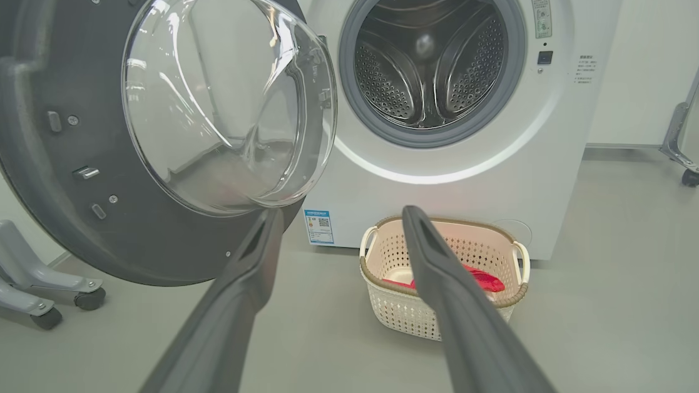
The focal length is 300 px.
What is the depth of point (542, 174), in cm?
61.9
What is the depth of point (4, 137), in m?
0.203
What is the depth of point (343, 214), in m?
0.759
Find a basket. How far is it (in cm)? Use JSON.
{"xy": [483, 244], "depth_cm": 65.5}
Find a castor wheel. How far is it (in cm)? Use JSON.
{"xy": [88, 301], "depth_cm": 58.1}
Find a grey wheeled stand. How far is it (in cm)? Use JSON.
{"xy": [678, 121], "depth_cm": 102.1}
